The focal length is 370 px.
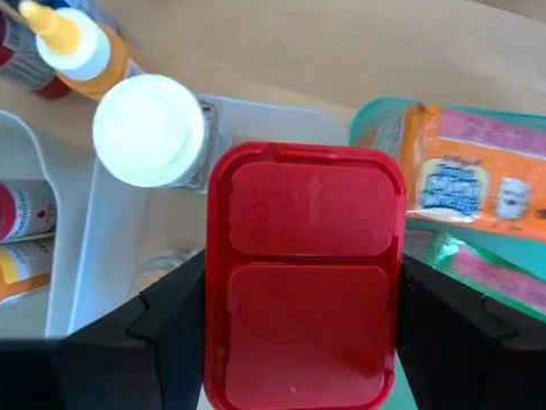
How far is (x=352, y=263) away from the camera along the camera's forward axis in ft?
0.28

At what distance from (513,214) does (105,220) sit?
0.19m

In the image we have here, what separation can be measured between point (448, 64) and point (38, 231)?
28.6 centimetres

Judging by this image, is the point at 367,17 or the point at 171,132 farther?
the point at 367,17

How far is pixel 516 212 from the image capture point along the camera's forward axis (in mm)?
127

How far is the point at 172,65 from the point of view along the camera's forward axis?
253mm

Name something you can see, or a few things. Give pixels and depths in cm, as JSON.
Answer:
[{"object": "larger white tub", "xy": [75, 238], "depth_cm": 19.7}, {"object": "red rectangular lid", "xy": [302, 268], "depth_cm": 8.4}]

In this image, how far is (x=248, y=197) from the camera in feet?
0.27

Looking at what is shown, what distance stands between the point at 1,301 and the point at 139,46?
0.18 metres

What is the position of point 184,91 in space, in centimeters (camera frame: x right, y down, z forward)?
(-3.5, -4.5, 14.4)

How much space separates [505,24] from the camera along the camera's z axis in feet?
0.83

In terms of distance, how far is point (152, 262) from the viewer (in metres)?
0.20

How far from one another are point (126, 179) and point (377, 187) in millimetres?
101

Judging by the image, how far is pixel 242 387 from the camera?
85mm

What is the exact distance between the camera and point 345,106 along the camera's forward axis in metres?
0.25

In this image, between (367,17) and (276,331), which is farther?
(367,17)

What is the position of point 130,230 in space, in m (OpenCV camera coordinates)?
(-0.093, 0.017, 0.238)

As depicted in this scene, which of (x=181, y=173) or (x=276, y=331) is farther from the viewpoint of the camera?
(x=181, y=173)
